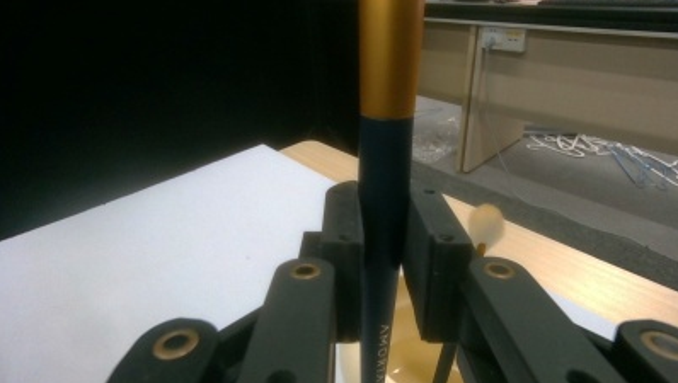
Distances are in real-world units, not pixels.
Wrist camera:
point-to-point distance pixel (556, 138)–pixel (138, 303)	2.24m.
distance between pixel (462, 45) and pixel (314, 109)	0.73m.
Euclidean pixel (273, 5)–pixel (298, 148)	0.55m.
depth to pixel (298, 148)	0.63m.
